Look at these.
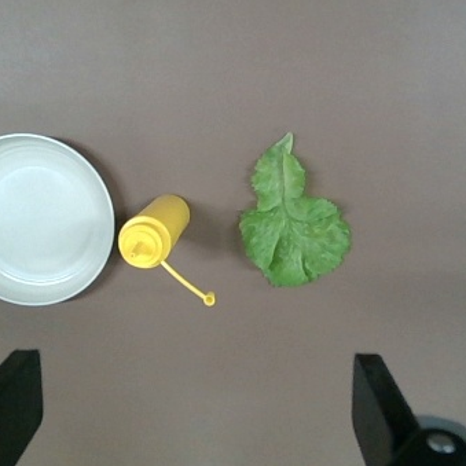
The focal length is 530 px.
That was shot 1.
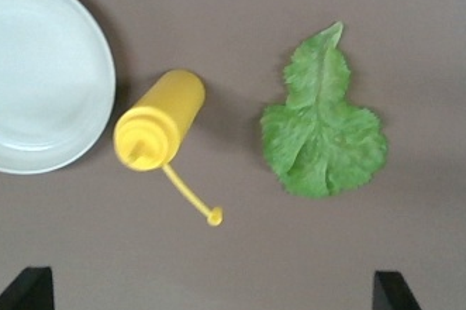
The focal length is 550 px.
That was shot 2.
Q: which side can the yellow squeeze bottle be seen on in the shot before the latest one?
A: left
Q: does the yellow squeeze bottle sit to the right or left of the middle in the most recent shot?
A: left
